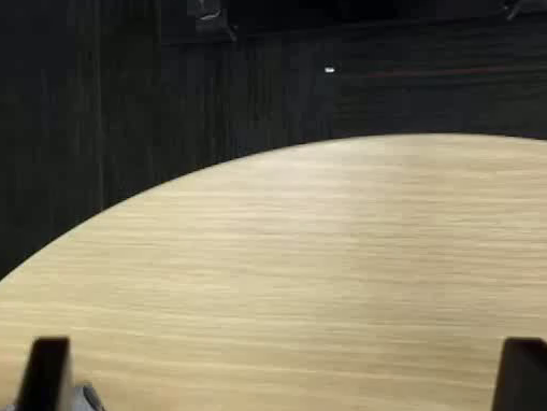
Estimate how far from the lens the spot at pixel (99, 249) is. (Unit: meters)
0.54 m
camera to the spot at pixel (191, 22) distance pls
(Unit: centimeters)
129 cm
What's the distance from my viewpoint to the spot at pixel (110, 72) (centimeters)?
131 cm
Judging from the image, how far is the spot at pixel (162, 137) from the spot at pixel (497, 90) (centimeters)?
51 cm
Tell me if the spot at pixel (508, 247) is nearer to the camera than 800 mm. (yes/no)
yes
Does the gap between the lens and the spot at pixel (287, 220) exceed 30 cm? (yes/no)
yes
